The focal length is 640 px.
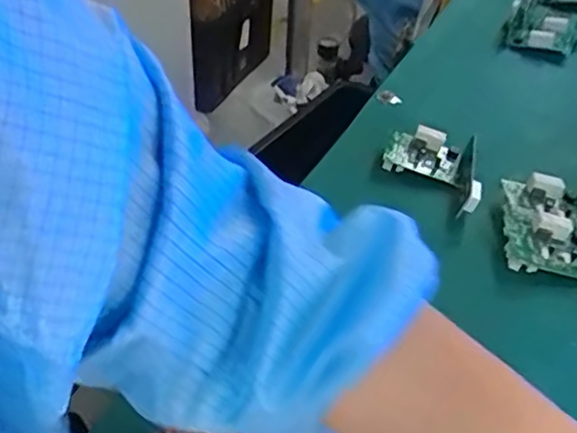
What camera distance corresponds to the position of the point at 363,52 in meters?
1.49

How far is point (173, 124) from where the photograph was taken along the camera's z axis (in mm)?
240

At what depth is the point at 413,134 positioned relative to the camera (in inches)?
25.43

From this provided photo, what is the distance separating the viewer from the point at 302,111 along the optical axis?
108.7 centimetres

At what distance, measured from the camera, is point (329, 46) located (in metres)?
1.18

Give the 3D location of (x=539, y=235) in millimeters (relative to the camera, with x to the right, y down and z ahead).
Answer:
(210, 16, 539)

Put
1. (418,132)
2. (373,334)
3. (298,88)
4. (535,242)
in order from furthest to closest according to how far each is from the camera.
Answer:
(298,88) → (418,132) → (535,242) → (373,334)

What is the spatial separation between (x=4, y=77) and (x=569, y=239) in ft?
1.58

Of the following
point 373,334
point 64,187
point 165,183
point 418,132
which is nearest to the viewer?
point 64,187

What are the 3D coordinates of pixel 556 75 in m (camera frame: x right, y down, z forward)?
(0.337, -0.177, 0.808)

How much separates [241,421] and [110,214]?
0.12 metres

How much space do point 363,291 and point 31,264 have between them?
13.5cm

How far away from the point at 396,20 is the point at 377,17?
0.14 meters

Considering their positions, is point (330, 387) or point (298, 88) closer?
point (330, 387)

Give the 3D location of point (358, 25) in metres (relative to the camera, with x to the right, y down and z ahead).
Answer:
(0.160, -0.432, 1.457)

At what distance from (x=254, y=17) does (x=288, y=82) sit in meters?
0.91

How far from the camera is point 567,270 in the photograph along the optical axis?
20.67 inches

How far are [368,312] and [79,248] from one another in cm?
12.3

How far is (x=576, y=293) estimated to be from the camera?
0.52 metres

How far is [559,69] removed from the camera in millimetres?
786

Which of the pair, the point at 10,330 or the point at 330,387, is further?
the point at 330,387

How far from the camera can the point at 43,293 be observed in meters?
0.20
